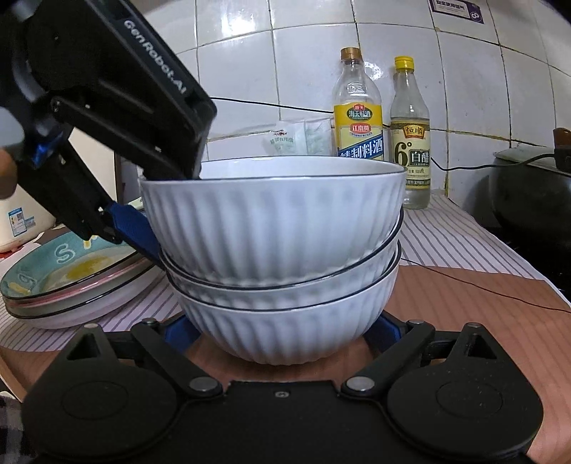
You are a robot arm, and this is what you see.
Where along the depth axis is the point at (411, 115), counting from the camera? In centimeters, please.
Answer:
32.3
For my depth test, please say which of the point at (111, 141) and the point at (487, 152) is the farther object.
Answer:
point at (487, 152)
What's the camera depth reading for the point at (191, 270)? In centimeters, please.
Answer:
8.4
What's the distance from my viewpoint to the point at (426, 207)? In centimeters, please.
Answer:
36.8
At what distance from the camera does the point at (132, 265) appear? In centimeters, please.
Answer:
16.1
For this image, determine the depth of the point at (393, 44). In centimeters, please.
Answer:
32.2
